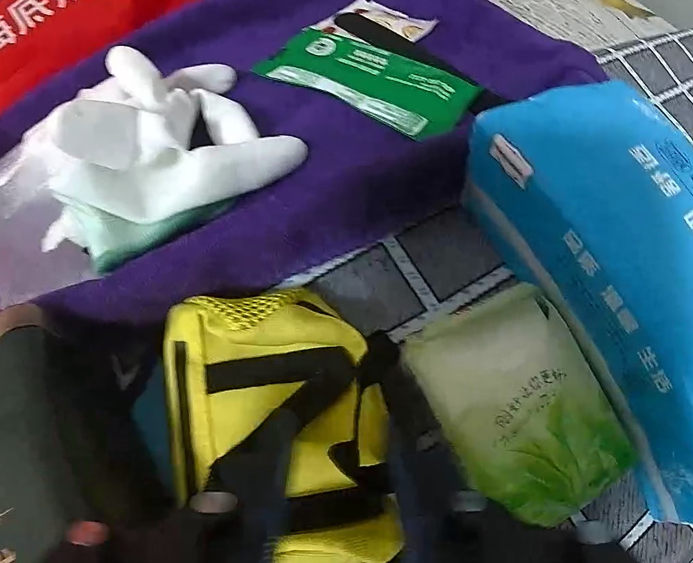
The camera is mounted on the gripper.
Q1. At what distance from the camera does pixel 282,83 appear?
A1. 221 millimetres

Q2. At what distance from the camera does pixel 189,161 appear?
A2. 155 millimetres

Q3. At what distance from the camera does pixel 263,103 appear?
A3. 215 millimetres

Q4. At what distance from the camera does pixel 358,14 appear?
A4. 246 millimetres

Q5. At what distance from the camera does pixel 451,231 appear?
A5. 173 millimetres

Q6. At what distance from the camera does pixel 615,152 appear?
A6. 115 millimetres

